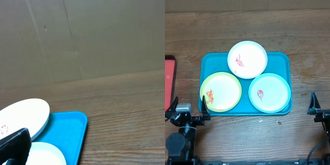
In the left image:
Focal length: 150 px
Estimate depth: point (45, 151). Reply in plain English. Answer: It's roughly 12.6 inches from the lens.
Where along the depth axis is the plain brown board at (139, 36), counting from the camera? Reply in plain English. Answer: Around 20.9 inches.
I want to know how far point (37, 61) is from the camera. Reply in plain English. Answer: Point (37, 61) sits about 26.3 inches away.
Hey, which is nearer the camera, point (8, 107) or point (145, 105)? Reply in plain English. Answer: Point (145, 105) is the nearer one.
Measure the plain brown board at (139, 36) to point (8, 107), straight line. Reply in plain English. Answer: roughly 19.7 inches
Which one is deeper in the image, point (100, 23) or point (149, 93)? Reply in plain English. Answer: Farther: point (100, 23)
How far is point (106, 70) from me, looking through this camera? Reply in plain English. Answer: The depth is 24.3 inches.
Quick check: how far is point (37, 61) from point (145, 105)? Reply in plain English. Answer: I get 19.1 inches.
